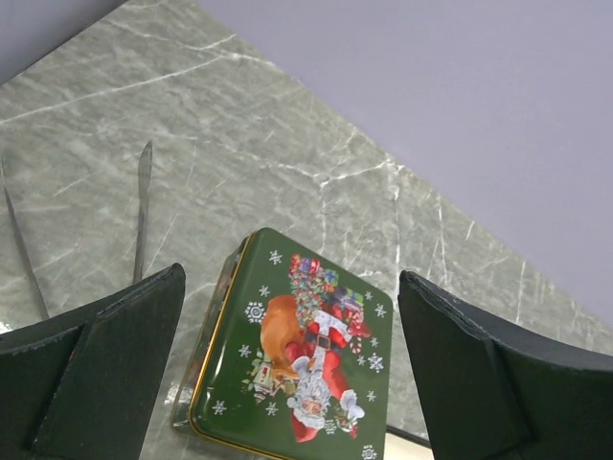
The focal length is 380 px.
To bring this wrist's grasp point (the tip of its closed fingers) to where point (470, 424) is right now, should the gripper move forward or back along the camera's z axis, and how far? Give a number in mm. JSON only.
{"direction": "back", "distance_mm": 65}

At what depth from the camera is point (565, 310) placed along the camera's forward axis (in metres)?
0.738

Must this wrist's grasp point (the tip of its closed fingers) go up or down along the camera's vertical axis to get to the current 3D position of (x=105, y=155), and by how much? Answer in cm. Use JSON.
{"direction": "up", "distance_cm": 9.1}

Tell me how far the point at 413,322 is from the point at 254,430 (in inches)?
7.23

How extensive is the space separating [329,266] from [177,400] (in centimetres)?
17.1

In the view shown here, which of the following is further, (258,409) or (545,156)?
(545,156)

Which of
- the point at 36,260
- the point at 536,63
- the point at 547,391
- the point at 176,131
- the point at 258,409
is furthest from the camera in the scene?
the point at 536,63

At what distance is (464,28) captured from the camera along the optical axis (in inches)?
18.24

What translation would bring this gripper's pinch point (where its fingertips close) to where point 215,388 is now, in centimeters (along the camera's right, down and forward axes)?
(-5.6, 8.9, 10.7)

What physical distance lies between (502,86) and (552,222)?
28.6 centimetres

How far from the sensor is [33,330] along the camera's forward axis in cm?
8.3

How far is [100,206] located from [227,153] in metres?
0.155

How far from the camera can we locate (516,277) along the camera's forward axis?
0.683 m

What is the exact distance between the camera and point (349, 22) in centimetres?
49.2

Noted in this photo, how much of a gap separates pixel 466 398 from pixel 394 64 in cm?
51.8

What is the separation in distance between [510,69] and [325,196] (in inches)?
11.57

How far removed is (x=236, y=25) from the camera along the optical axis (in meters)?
0.531

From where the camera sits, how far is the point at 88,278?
30.2 cm

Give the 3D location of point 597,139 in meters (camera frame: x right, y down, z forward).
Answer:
(0.412, -0.131, 0.523)

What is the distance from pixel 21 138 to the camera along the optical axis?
1.047 ft

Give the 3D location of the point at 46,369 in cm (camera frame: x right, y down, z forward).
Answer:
(-4.9, 2.6, 7.1)

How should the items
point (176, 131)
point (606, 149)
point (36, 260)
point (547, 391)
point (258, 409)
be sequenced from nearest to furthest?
1. point (547, 391)
2. point (258, 409)
3. point (36, 260)
4. point (176, 131)
5. point (606, 149)

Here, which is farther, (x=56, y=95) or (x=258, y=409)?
(x=56, y=95)

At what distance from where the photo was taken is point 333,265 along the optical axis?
360mm

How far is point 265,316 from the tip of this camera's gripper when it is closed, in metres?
0.158

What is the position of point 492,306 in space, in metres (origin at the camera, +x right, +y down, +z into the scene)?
(0.302, 0.119, 0.600)

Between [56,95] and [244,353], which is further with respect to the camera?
[56,95]
